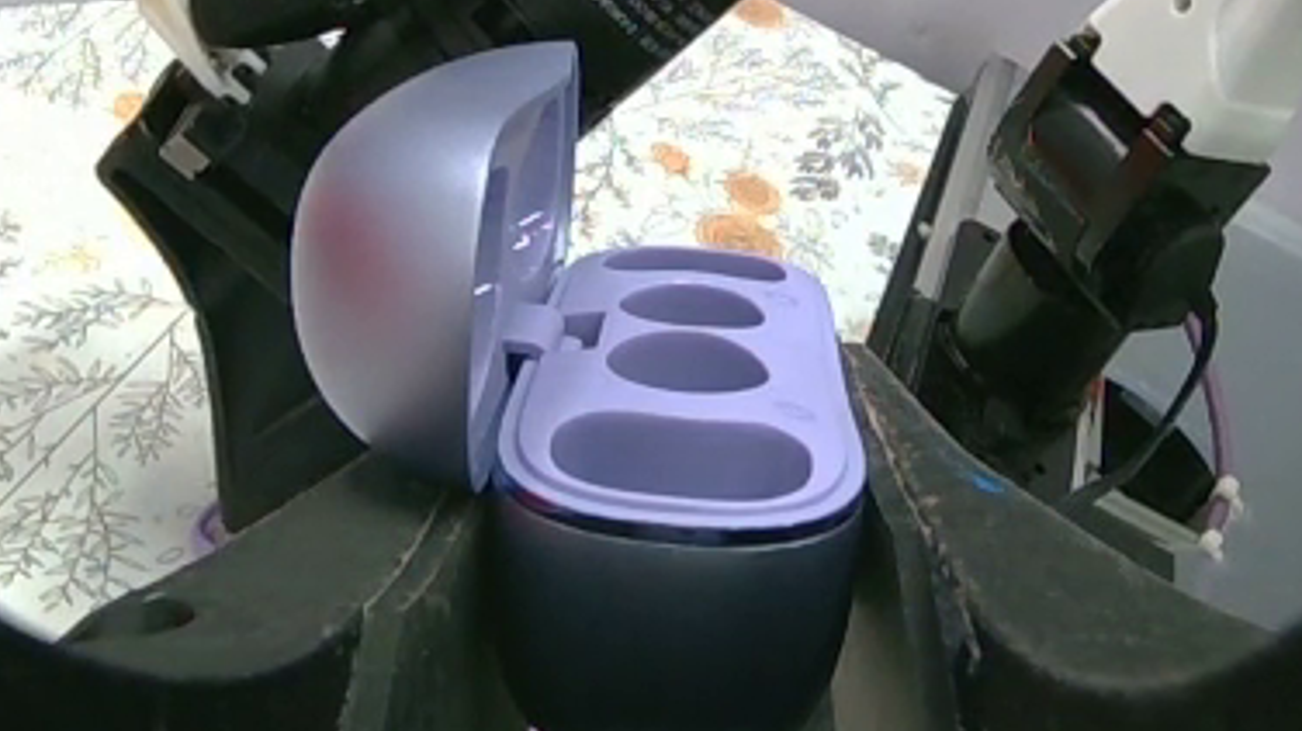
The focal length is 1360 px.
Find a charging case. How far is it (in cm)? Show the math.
Position in the image: (642, 410)
Edges: (408, 84), (809, 716)
Span in the image = sqrt((809 - 408)^2 + (716 - 84)^2) = 748 px
Actual span ≈ 5.5 cm
Distance = focal length * actual span / span in the image = 1360 * 5.5 / 748 = 10.0 cm
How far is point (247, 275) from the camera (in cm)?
31.6
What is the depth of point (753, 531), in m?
0.088
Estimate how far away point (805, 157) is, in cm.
64.8
